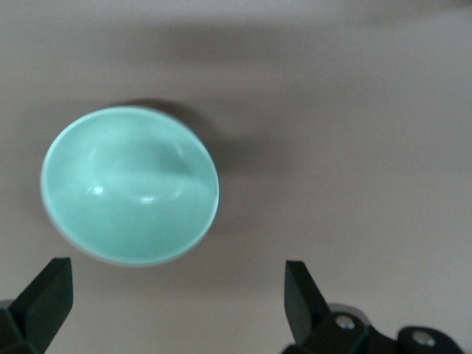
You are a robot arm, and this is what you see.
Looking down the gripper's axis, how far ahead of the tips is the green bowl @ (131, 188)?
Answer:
approximately 6.4in
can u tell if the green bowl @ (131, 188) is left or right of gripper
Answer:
left
